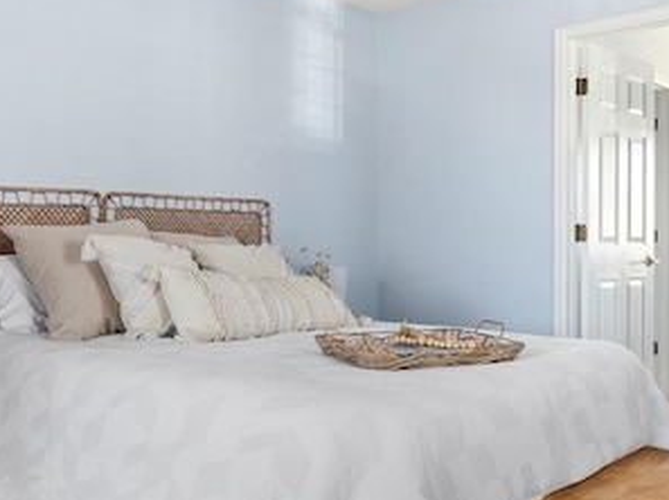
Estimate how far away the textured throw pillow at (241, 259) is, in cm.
308.8
